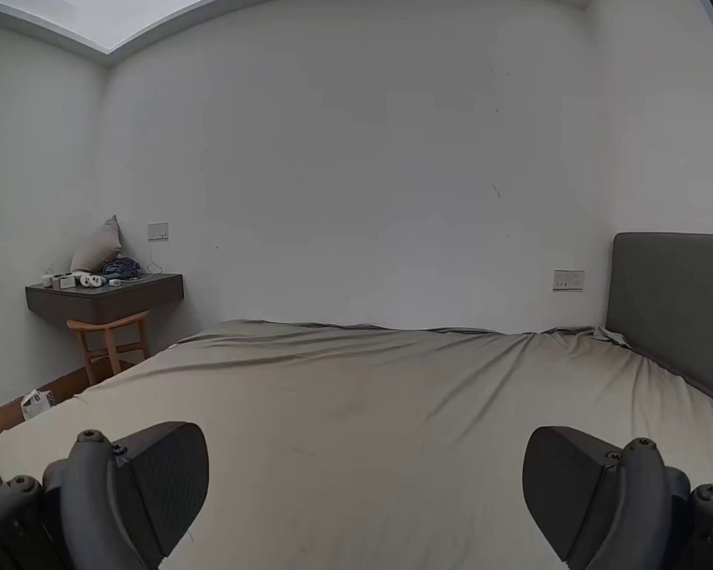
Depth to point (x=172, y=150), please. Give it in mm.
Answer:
It's roughly 1436 millimetres from the lens.
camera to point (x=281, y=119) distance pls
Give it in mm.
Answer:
About 1321 millimetres.
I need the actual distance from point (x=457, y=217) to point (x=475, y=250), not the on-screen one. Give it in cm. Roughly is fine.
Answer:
I get 17 centimetres.
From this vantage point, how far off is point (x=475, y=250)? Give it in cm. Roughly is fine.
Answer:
Depth: 129 centimetres.
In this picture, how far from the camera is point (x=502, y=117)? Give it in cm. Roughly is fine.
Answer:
116 centimetres or so.
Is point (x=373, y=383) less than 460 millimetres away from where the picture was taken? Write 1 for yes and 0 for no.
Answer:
0
